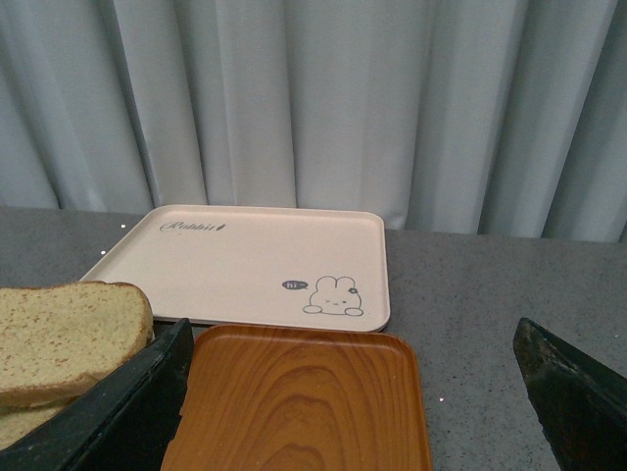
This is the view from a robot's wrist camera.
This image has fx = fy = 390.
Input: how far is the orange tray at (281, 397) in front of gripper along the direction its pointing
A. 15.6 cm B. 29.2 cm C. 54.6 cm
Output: A
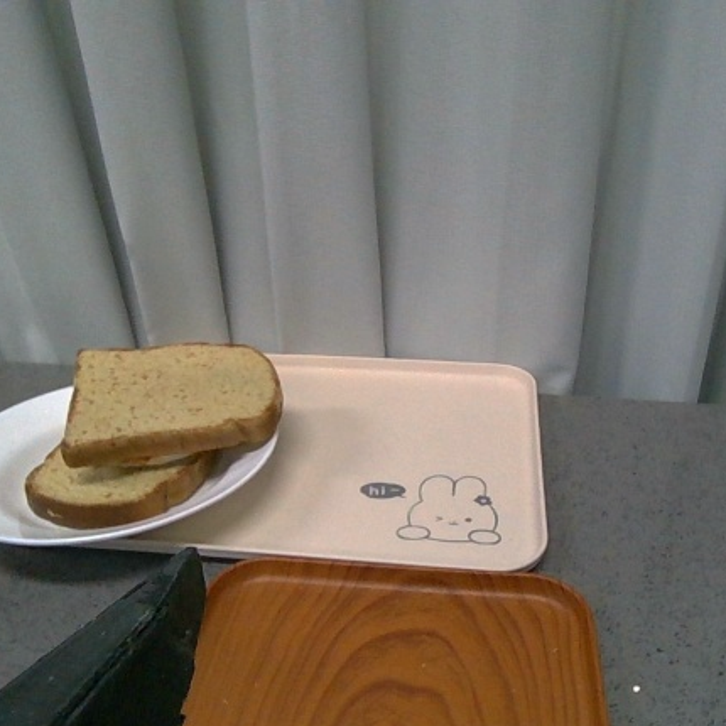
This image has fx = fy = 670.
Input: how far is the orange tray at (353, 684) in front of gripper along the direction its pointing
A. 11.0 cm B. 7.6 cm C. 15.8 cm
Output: C
